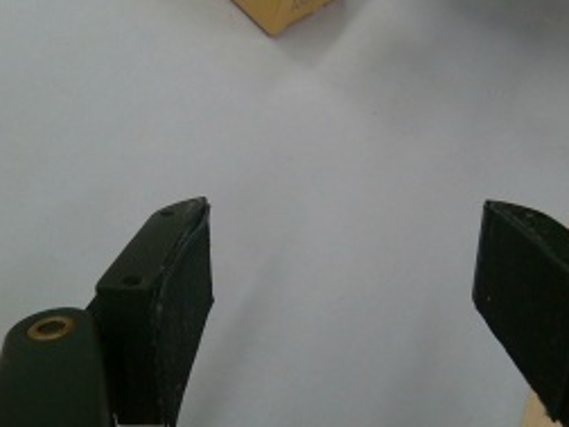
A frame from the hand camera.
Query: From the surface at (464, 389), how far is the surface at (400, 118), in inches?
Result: 4.5
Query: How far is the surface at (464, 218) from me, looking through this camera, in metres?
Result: 0.202
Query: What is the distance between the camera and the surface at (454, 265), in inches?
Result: 7.5
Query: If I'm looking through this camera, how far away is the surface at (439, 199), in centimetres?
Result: 20.3
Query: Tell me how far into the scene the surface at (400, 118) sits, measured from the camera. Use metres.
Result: 0.216
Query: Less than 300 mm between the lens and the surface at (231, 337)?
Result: yes
